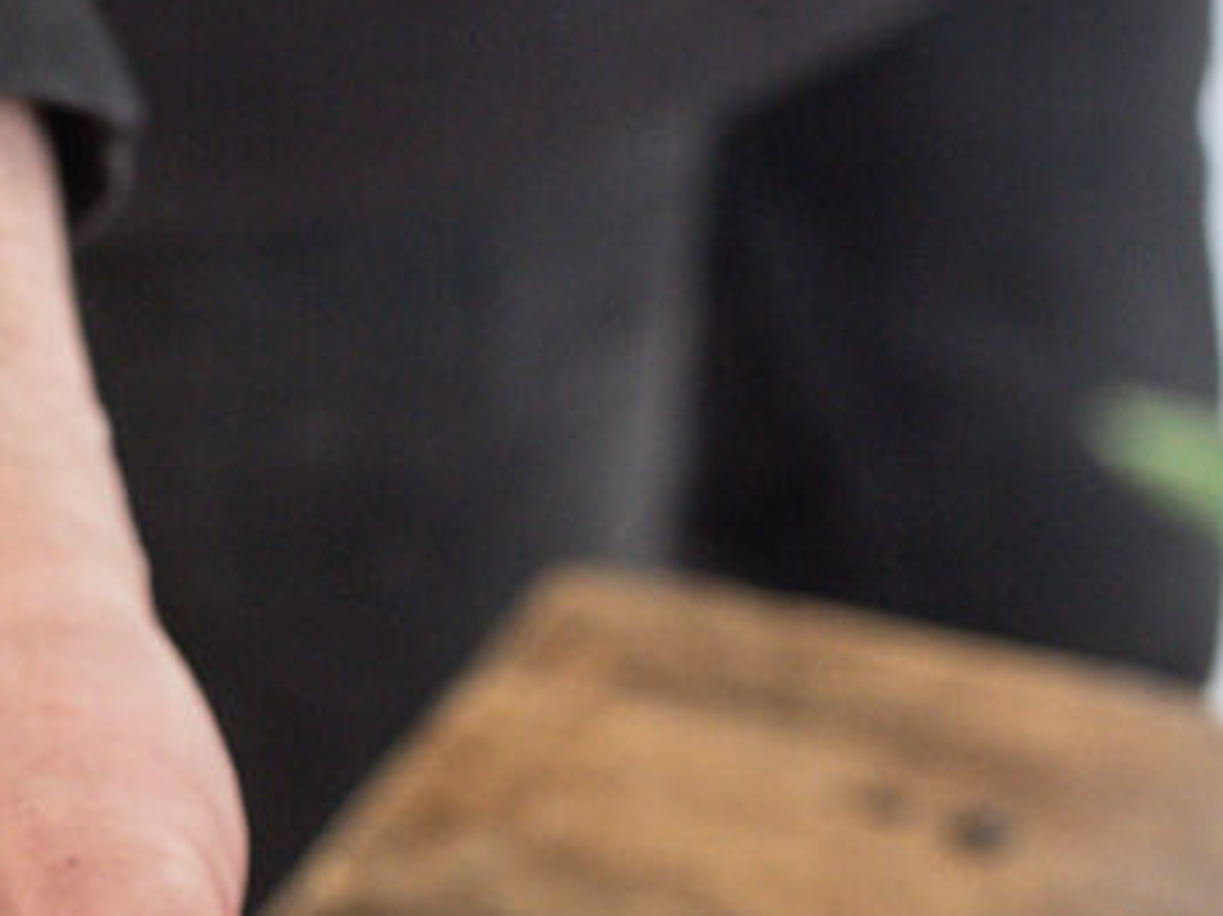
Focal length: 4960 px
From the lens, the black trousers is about 1180 millimetres away.
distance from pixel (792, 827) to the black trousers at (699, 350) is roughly 315 millimetres
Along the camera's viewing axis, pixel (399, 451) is 1049 millimetres out.
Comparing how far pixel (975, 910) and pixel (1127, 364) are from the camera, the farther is pixel (1127, 364).
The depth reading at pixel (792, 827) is 894 millimetres.
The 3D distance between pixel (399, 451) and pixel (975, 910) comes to 232 millimetres.
